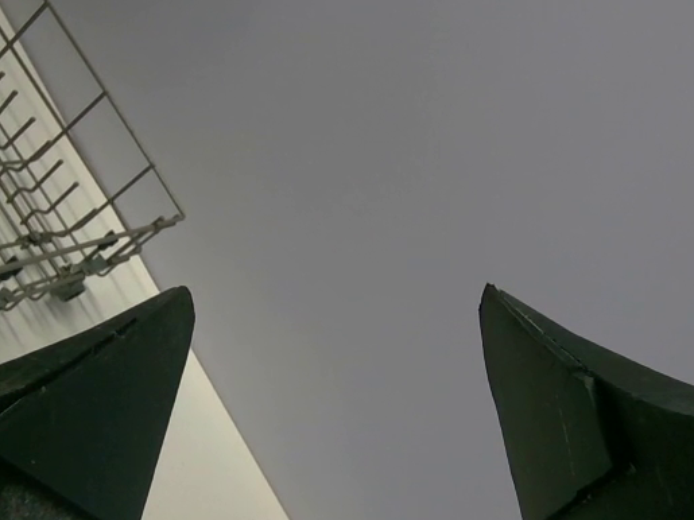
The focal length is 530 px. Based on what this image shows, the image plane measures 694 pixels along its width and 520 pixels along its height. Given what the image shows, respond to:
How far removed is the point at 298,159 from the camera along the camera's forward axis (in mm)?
589

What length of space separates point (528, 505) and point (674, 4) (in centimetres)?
48.1

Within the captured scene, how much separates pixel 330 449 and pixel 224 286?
239 mm

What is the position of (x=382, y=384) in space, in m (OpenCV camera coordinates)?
(0.040, 0.144, 0.620)

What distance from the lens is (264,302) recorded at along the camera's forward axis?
64.5cm

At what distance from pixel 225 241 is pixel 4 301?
10.26 inches

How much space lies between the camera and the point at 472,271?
0.556 meters

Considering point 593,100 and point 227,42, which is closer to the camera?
point 593,100

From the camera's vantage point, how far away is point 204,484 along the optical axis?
60.5cm

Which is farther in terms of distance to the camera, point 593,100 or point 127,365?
point 593,100

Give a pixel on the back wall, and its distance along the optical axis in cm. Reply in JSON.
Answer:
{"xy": [336, 290], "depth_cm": 61.1}

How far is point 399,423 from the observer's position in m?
0.624

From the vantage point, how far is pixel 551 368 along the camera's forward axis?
0.311 feet

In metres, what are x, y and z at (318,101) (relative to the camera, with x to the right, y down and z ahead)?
(-0.031, -0.172, 0.568)

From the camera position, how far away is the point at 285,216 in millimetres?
610

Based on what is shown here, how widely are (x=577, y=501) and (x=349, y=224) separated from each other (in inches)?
20.03

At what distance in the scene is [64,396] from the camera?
0.086 m

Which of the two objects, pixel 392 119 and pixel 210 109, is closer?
pixel 392 119
